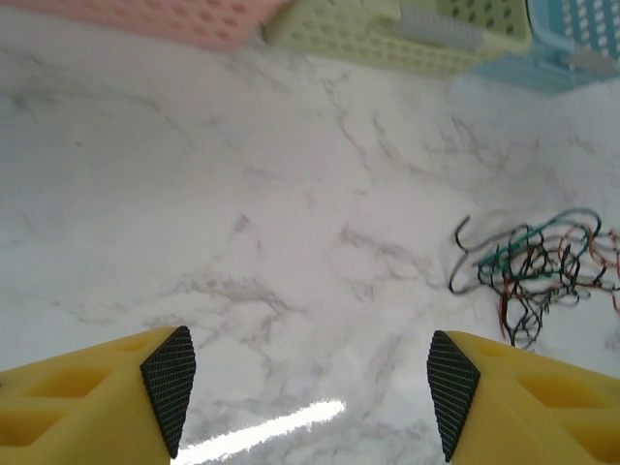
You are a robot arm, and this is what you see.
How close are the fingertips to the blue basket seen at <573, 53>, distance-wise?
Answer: Approx. 0.381 m.
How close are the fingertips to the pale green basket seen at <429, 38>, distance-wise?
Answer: Approx. 0.243 m.
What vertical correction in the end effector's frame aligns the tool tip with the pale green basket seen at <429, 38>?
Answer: 0.063 m up.
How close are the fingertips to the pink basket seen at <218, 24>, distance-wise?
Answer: Approx. 0.210 m.
